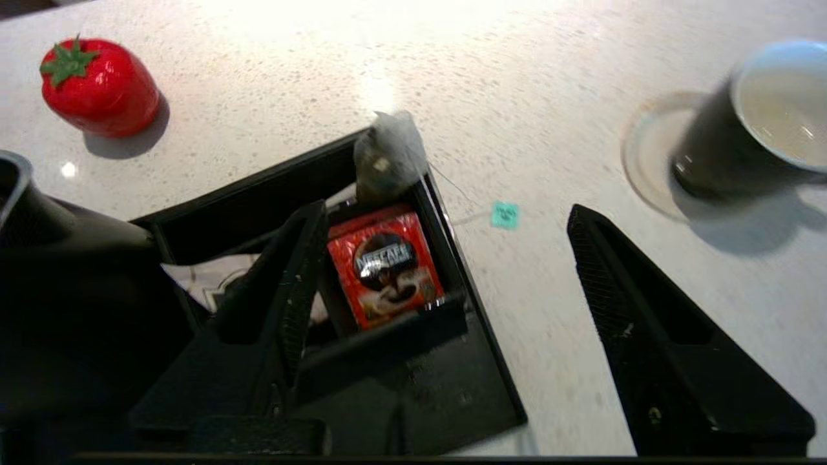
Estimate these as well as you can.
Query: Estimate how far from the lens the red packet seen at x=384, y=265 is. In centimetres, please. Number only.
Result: 29.2
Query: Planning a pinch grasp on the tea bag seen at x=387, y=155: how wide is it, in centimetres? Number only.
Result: 4.2
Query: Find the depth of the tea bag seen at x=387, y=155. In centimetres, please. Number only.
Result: 24.2
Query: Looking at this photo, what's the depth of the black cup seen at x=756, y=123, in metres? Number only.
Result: 0.270
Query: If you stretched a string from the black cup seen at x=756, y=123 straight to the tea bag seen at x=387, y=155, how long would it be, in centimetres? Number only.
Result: 23.8
